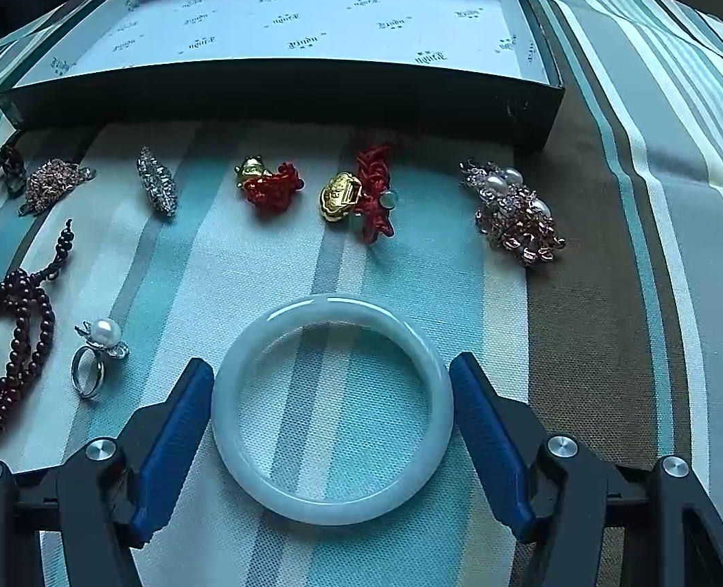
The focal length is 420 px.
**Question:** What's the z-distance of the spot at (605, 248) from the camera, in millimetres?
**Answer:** 146 millimetres

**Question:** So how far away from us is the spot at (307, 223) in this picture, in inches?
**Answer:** 6.1 inches

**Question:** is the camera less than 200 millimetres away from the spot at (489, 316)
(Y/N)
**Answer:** Y

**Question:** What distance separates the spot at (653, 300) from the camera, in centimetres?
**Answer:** 13.5 centimetres

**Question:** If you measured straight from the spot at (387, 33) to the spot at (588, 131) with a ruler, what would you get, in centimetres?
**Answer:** 13.4 centimetres

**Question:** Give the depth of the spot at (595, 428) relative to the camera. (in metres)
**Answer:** 0.116 metres

